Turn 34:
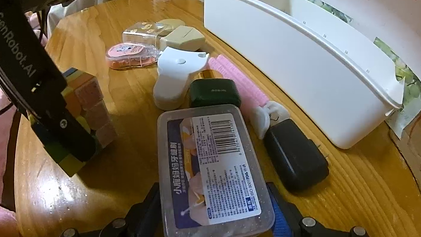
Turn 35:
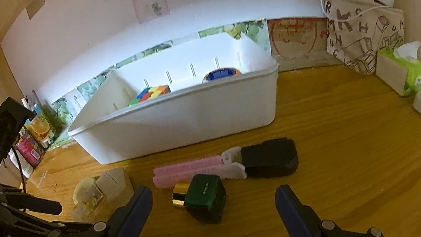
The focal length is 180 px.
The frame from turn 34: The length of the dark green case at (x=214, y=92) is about 0.037 meters.
